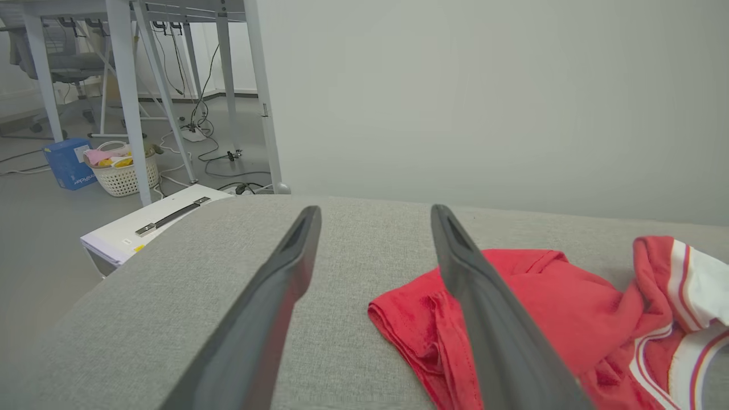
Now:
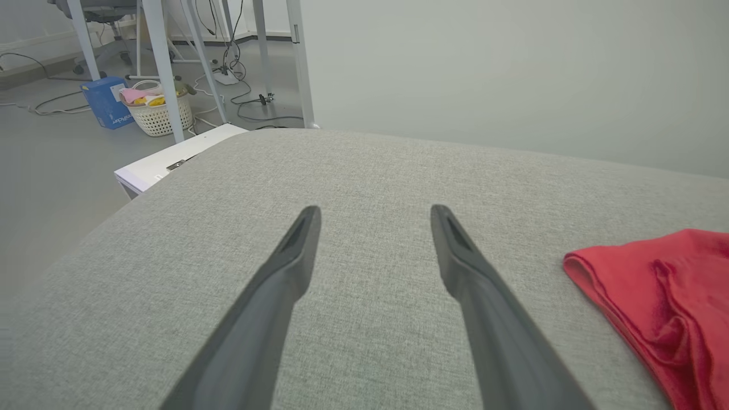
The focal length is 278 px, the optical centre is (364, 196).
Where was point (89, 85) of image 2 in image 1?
[52, 147]
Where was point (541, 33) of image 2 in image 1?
[464, 110]
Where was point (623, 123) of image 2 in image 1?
[539, 176]
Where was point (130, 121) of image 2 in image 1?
[92, 181]
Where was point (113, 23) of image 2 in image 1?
[78, 83]
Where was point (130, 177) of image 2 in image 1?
[97, 242]
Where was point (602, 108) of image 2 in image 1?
[520, 165]
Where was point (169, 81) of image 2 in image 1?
[138, 143]
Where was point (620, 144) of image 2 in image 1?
[539, 193]
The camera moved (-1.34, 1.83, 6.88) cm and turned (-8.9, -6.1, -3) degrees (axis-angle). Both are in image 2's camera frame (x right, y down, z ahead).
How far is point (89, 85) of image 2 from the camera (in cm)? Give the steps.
In image 1: (52, 147)
Lens distortion: too large to triangulate
Depth by eye ≈ 114.1 cm
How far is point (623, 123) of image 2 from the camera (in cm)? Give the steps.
In image 1: (539, 176)
Lens distortion: too large to triangulate
Depth by eye ≈ 47.9 cm
